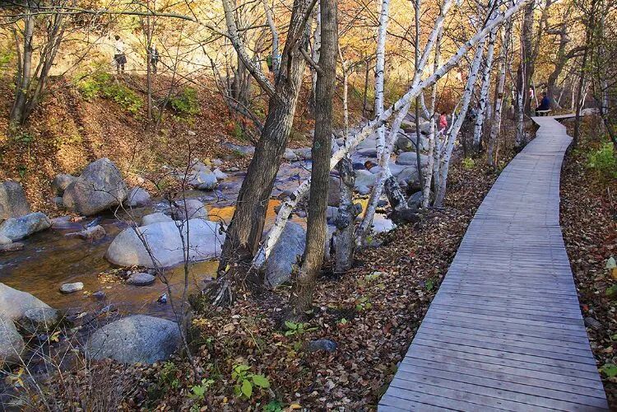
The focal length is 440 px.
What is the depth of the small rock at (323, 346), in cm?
510.5
